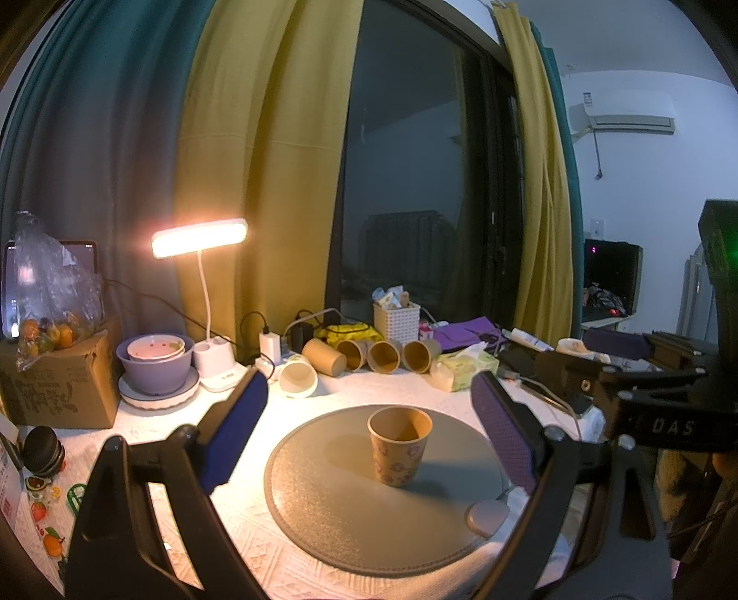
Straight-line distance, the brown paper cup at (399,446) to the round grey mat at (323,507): 116 millimeters.
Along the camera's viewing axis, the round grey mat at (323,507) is 247 millimeters out.
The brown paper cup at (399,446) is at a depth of 259 millimeters.
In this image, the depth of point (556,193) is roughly 1032 millimeters.
